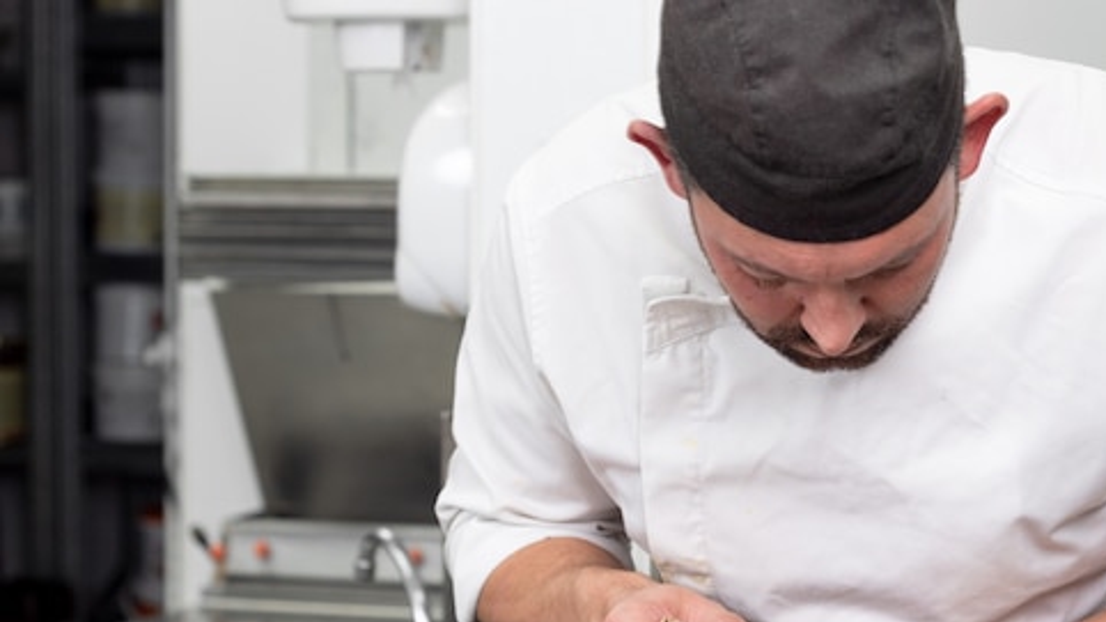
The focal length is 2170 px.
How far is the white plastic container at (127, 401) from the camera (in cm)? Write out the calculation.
Opposite edges: (127, 362), (127, 442)
Real size ≈ 22.1 cm
Apparent size = 442 - 362 = 80 px
Distance from the camera = focal length · real size / apparent size = 2170 · 22.1 / 80 = 599.5 cm
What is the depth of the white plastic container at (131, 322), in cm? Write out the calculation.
Opposite edges: (127, 282), (128, 362)
Real size ≈ 21.8 cm
Apparent size = √((128 - 127)² + (362 - 282)²) = 80 px
Distance from the camera = focal length · real size / apparent size = 2170 · 21.8 / 80 = 591.3 cm
